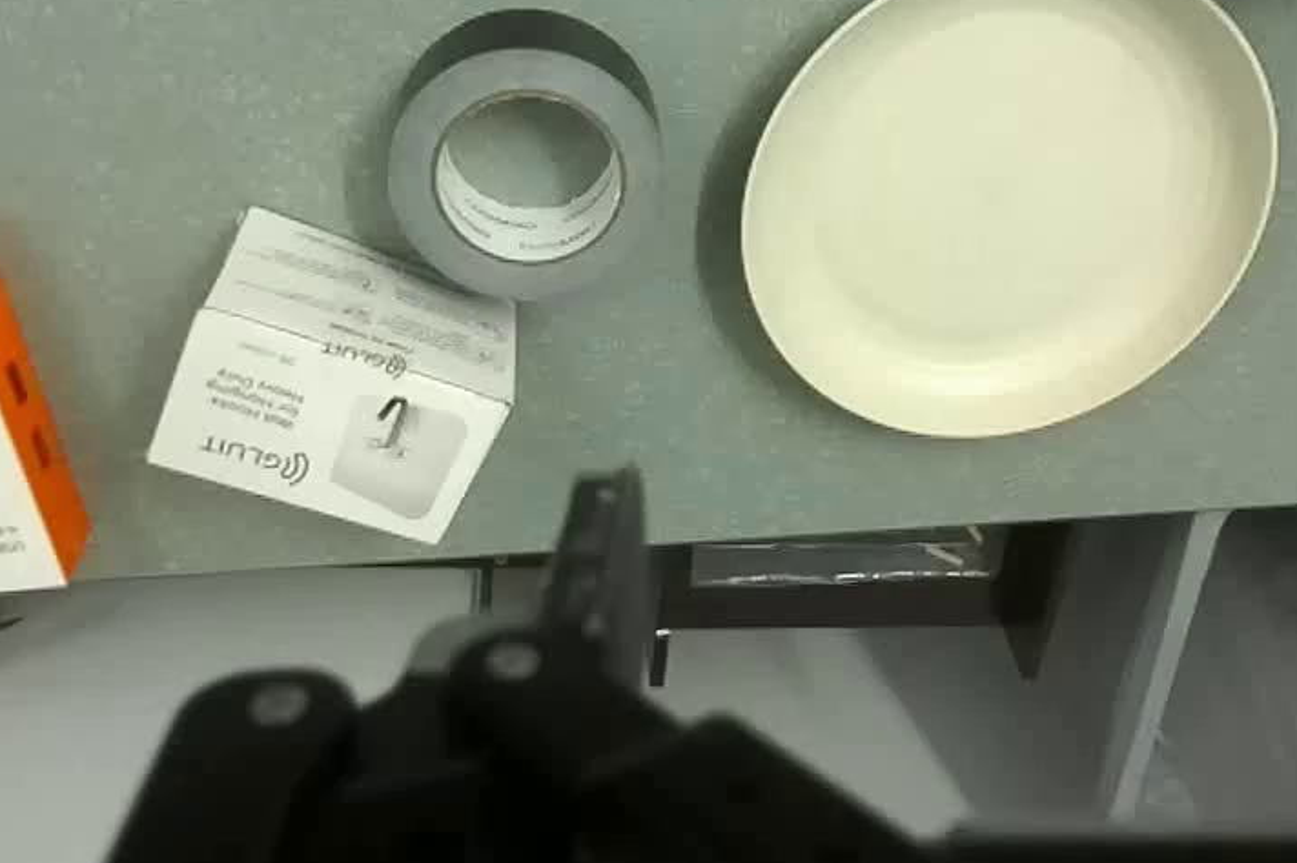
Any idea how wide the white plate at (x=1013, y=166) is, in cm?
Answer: Something like 25.0 centimetres.
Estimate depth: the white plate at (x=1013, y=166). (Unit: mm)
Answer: About 637 millimetres.
